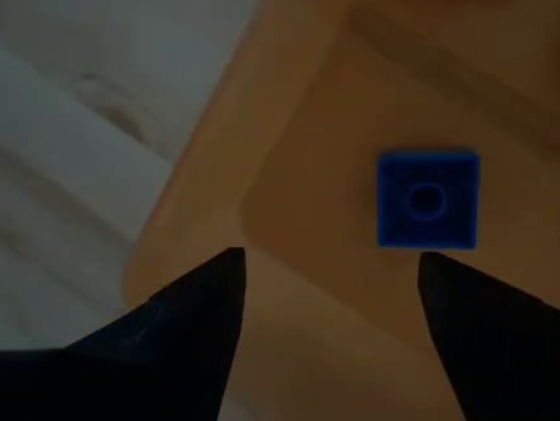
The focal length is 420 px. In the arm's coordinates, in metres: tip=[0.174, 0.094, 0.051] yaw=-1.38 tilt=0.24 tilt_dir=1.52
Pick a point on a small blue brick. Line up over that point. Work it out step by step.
Small blue brick: at (426, 179)
Spot straight below the gripper: (359, 196)
Gap right in the picture ≈ 0.023 m
Gap up in the picture ≈ 0.014 m
Picture right, in the arm's axes = (cos(yaw), sin(yaw)) = (cos(-1.38), sin(-1.38)) = (0.190, -0.982)
Picture up, in the arm's axes = (-sin(yaw), cos(yaw)) = (0.982, 0.190)
Move = gap right * picture right + gap up * picture up = 0.023 * (0.190, -0.982) + 0.014 * (0.982, 0.190) = (0.018, -0.020) m
Target = tip + move = (0.174, 0.094) + (0.018, -0.020) = (0.192, 0.074) m
Length of the move = sqrt(0.018^2 + (-0.020)^2) = 0.027 m
Lined up before the move (within 0.02 m)? 0.027 >= 0.02, so no
